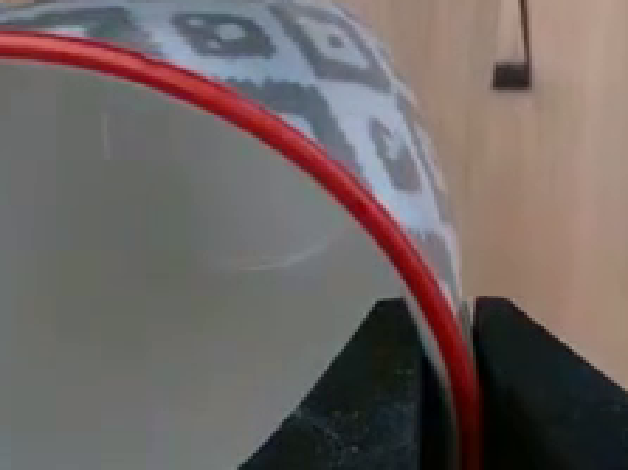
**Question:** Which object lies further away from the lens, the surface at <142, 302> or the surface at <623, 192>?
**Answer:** The surface at <623, 192>.

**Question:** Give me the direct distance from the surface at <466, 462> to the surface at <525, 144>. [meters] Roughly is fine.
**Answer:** Around 0.30 m.

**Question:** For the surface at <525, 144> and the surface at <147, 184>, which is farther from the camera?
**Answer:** The surface at <525, 144>.

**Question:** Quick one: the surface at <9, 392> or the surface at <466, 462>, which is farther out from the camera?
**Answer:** The surface at <9, 392>.

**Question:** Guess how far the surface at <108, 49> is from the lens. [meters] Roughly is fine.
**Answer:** Around 0.09 m.

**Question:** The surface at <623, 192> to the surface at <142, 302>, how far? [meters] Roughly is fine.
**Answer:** Around 0.26 m.

